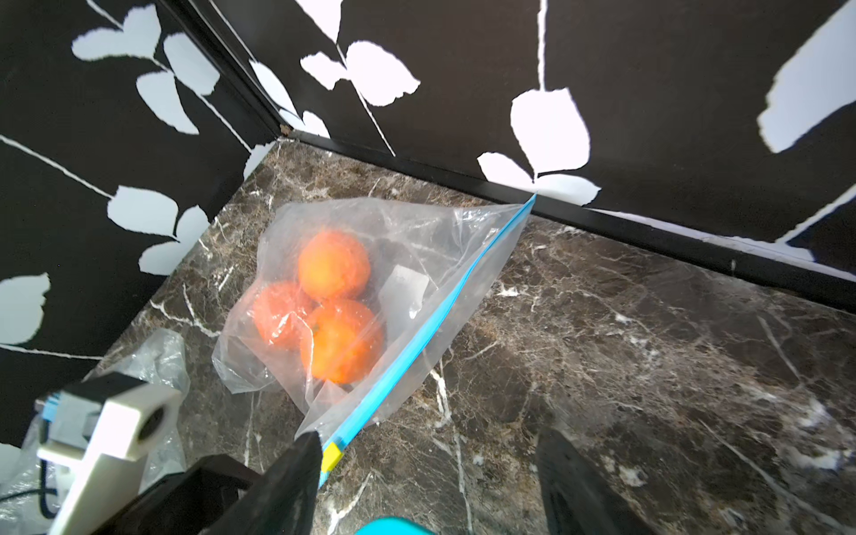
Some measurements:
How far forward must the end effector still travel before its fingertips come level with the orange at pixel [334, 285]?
225mm
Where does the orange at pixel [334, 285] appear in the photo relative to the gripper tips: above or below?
above
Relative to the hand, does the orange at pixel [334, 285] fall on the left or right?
left
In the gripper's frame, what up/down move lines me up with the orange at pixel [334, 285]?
down 68mm
